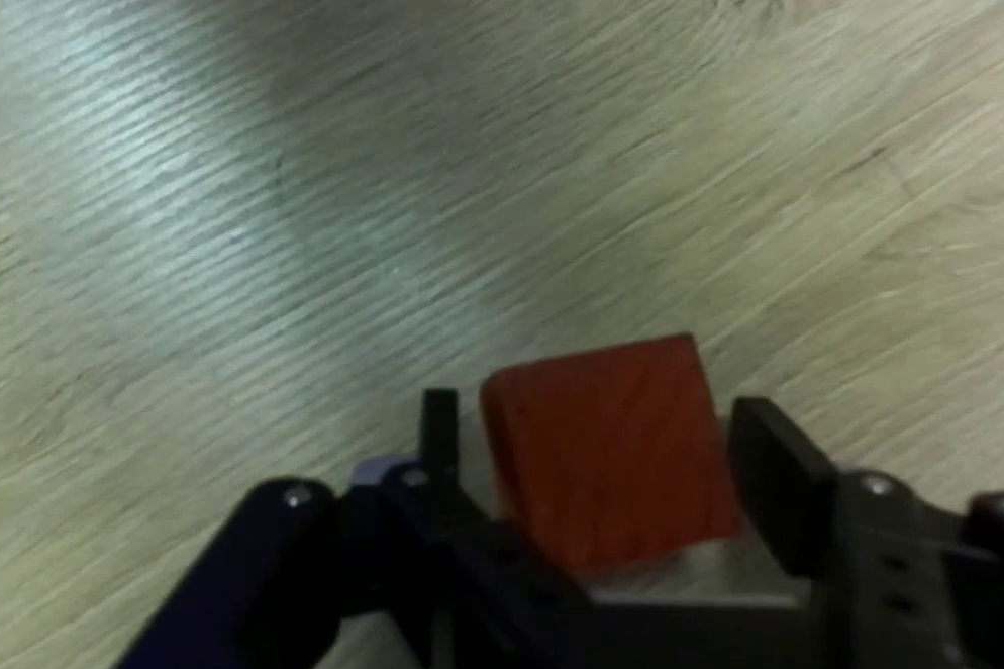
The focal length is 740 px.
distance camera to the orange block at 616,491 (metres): 0.142
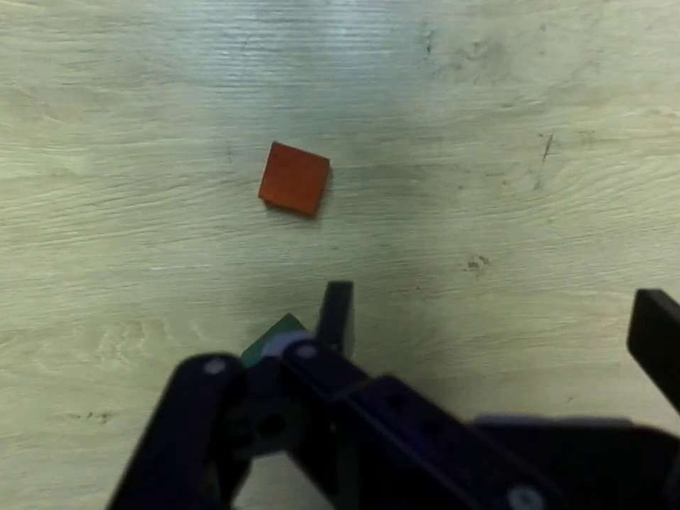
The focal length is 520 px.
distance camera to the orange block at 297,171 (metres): 0.370
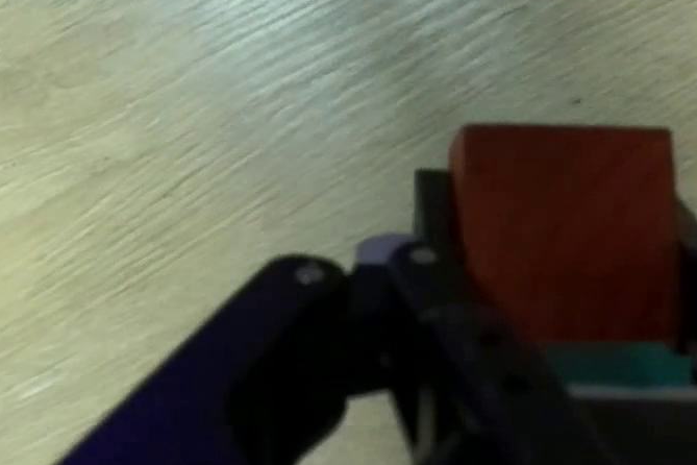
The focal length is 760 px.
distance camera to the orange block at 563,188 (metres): 0.142
